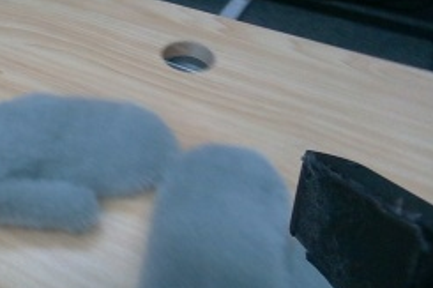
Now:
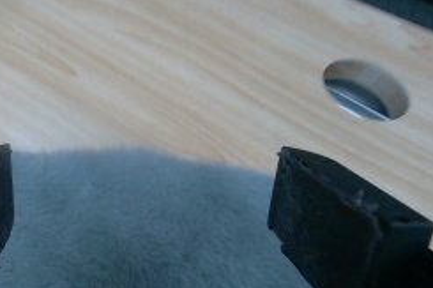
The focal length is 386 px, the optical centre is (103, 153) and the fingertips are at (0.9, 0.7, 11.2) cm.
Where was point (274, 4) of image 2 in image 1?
[133, 16]
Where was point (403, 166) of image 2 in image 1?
[209, 95]
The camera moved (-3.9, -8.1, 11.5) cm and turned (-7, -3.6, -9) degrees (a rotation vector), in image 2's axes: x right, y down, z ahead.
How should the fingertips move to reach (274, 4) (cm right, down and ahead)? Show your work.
Match in image 1: (133, 16)
Lens distortion: small
With the camera's turn undone = (133, 16) rotated by (7, 3.6, 9) degrees = (186, -32)
Disparity in x = 186 - 274 = -88 px
Pixels from centre = 186 - 103 = 83 px
Depth = (focal length * move right - pixels from centre * move ahead) / disparity = (386 * (-3.9) - 83 * 11.5) / (-88) = (-1505.4 - 954.5) / (-88) = -2459.9 / (-88) = 28.0 cm
Right of the camera = (x - centre x) * depth / focal length = (274 - 103) * 28.0 / 386 = 12.4 cm
Down from the camera = (y - centre y) * depth / focal length = (4 - 153) * 28.0 / 386 = -10.8 cm
Offset = (right, down, depth) - fingertips = (12.4, -10.8, 28.0) - (0.9, 0.7, 11.2) = (11.5, -11.5, 16.8) cm
Would closing now pinch that exact spot? no
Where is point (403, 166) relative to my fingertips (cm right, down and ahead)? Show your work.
Match in image 1: (209, 95)
Lens distortion: small
With the camera's turn undone = (209, 95) rotated by (7, 3.6, 9) degrees = (250, 64)
Disparity in x = 250 - 403 = -153 px
Pixels from centre = 250 - 103 = 147 px
Depth = (focal length * move right - pixels from centre * move ahead) / disparity = (386 * (-3.9) - 147 * 11.5) / (-153) = (-1505.4 - 1690.5) / (-153) = -3195.9 / (-153) = 20.9 cm
Right of the camera ~ 16.5 cm
Down from the camera ~ 0.8 cm
Offset = (right, down, depth) - fingertips = (16.5, 0.8, 20.9) - (0.9, 0.7, 11.2) = (15.6, 0.1, 9.7) cm
Would closing now pinch that exact spot? no
